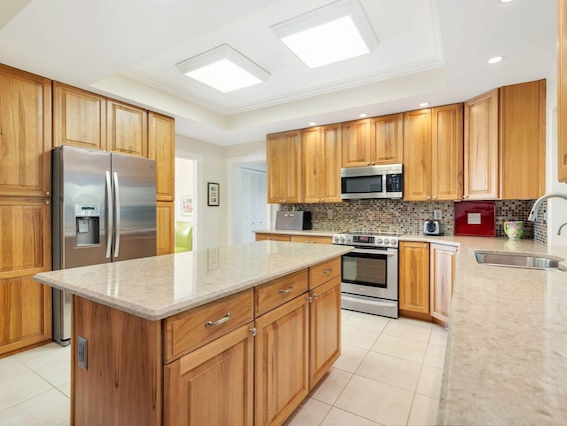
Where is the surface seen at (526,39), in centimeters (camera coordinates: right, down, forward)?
(167, -119, 207)

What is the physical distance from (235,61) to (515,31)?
2.12m

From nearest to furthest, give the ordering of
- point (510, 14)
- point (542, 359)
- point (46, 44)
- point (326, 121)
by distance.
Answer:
point (542, 359) < point (510, 14) < point (46, 44) < point (326, 121)

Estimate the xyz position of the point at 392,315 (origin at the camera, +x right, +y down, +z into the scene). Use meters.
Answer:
(1.22, 1.14, 3.36)

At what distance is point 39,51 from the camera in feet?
7.43

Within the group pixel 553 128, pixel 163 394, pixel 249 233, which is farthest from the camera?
pixel 249 233

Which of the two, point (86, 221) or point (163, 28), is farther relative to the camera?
point (86, 221)

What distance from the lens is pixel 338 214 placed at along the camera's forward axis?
14.4 feet

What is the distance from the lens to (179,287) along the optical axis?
1.23m

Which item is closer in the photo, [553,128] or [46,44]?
[46,44]

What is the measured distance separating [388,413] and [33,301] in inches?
115

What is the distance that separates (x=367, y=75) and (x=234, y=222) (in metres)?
3.23

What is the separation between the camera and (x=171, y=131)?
3733 millimetres

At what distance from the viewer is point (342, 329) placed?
121 inches

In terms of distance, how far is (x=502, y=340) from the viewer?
73 centimetres

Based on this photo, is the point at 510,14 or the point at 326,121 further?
the point at 326,121

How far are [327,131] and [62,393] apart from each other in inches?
148

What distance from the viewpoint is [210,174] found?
16.8ft

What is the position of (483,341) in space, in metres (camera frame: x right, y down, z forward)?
(0.48, 0.31, 0.73)

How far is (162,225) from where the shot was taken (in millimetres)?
3619

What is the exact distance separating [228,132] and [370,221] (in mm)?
2409

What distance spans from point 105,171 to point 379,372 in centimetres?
297

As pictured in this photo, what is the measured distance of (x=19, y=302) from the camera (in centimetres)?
252
